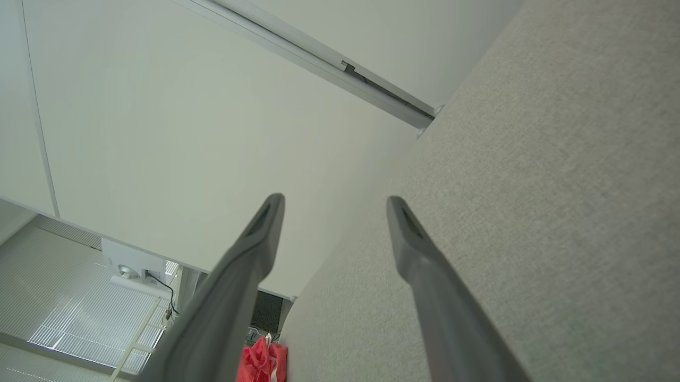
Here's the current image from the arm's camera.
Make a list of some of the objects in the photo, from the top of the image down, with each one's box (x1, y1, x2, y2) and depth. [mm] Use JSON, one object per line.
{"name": "beige fabric partition", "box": [282, 0, 680, 382], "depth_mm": 166}
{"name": "white projector", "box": [101, 238, 172, 301], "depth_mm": 1495}

